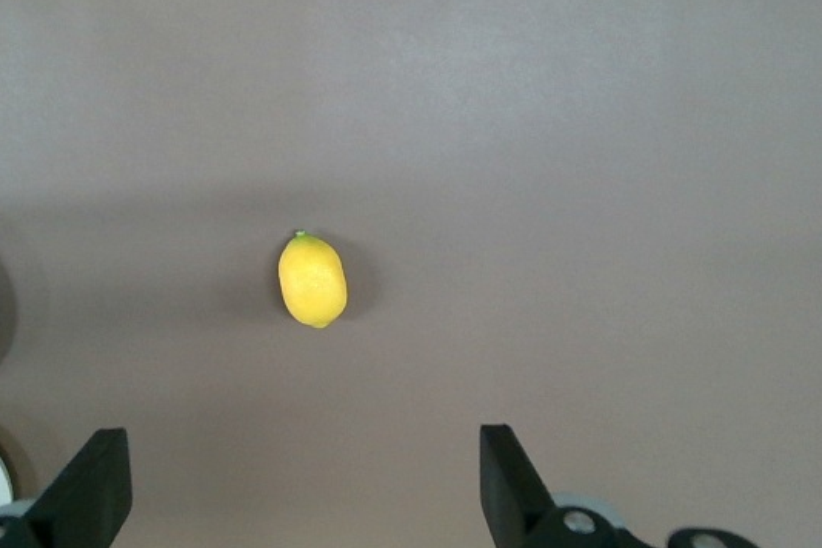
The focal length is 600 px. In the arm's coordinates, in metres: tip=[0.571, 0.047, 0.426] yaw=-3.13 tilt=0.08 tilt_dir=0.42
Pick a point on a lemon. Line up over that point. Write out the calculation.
Lemon: pixel (313, 277)
Going straight down, the gripper lands at: (361, 214)
Error right in the image: about -0.042 m
Error up in the image: about -0.049 m
Image right, in the arm's axes = (cos(yaw), sin(yaw)) = (cos(-3.13), sin(-3.13)) = (-1.000, -0.012)
Image up, in the arm's axes = (-sin(yaw), cos(yaw)) = (0.012, -1.000)
Move = error right * image right + error up * image up = -0.042 * (-1.000, -0.012) + (-0.049) * (0.012, -1.000) = (0.041, 0.050) m
New position = tip + move = (0.571, 0.047) + (0.041, 0.050) = (0.612, 0.097) m
Length of the move = sqrt(0.041^2 + 0.050^2) = 0.065 m
Lined up already (within 0.02 m)? 0.065 >= 0.02, so no
